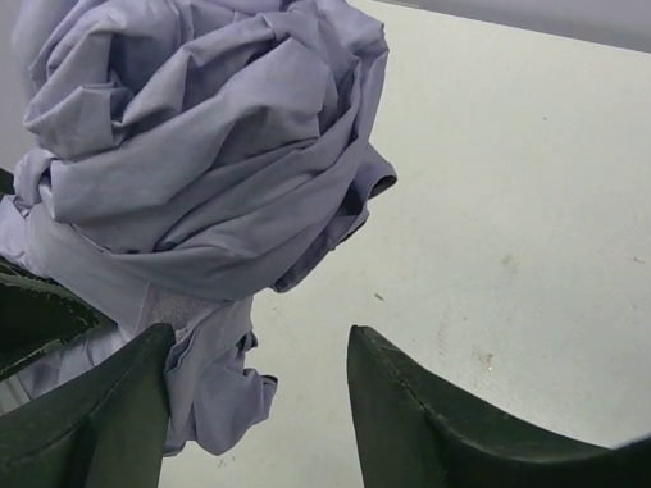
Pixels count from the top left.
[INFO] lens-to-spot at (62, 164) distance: 10.9 cm.
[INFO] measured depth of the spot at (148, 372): 10.7 cm.
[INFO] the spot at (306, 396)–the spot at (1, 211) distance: 43.8 cm.
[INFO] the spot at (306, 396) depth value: 56.1 cm.
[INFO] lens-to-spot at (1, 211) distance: 16.3 cm.
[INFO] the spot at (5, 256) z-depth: 15.4 cm.
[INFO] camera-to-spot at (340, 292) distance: 60.5 cm.
